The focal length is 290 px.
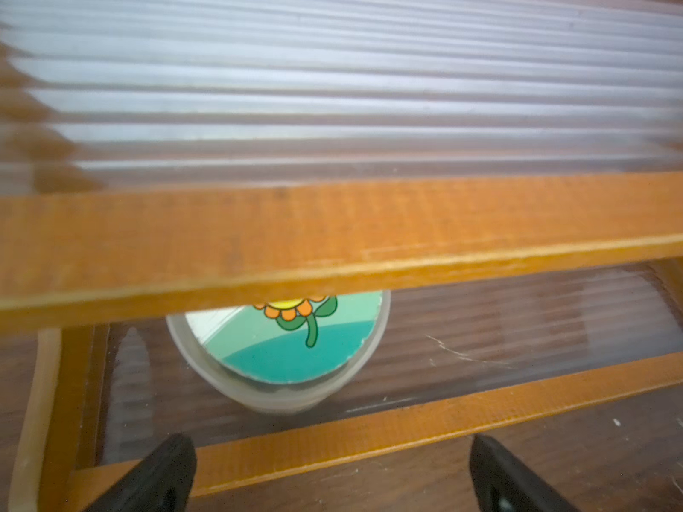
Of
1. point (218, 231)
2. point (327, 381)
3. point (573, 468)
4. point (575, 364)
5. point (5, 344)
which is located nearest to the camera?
point (218, 231)

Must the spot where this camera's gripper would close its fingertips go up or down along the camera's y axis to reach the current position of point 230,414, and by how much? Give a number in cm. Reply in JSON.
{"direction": "down", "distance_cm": 3.3}

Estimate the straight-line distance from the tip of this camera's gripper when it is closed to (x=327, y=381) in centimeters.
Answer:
1.7

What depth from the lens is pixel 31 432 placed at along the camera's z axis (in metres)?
0.117

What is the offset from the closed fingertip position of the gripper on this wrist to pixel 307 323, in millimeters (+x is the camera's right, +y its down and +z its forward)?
(-8, -34, 10)

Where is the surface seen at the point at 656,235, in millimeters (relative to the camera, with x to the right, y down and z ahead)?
(72, -4, 70)

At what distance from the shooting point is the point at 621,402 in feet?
0.726

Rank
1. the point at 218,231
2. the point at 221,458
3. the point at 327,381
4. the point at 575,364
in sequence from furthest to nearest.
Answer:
the point at 575,364 > the point at 221,458 > the point at 327,381 > the point at 218,231

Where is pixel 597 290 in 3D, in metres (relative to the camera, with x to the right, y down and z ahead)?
(0.217, 0.028, 0.254)

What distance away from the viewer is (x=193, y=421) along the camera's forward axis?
16.1cm

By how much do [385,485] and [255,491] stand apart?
77 mm

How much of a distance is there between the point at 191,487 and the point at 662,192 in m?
0.152

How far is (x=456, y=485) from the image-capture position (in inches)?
6.89

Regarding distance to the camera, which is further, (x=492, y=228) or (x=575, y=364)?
(x=575, y=364)

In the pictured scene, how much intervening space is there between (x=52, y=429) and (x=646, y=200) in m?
0.230

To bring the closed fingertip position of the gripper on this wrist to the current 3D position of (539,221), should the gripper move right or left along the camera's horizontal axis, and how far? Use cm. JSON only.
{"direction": "right", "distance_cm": 4.8}

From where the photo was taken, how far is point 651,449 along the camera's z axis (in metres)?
0.210

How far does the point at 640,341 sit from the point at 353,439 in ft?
0.821

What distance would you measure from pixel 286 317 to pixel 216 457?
3.96 inches

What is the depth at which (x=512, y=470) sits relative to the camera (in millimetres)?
74

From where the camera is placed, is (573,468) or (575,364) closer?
(573,468)

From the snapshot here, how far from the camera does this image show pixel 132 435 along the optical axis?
0.152m

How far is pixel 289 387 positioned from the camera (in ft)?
0.307

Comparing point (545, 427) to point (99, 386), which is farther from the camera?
point (545, 427)

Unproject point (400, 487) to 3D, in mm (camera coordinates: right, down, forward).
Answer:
(36, 132, 168)

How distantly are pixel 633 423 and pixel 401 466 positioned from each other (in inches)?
7.28

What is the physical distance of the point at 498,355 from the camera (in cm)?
21.1
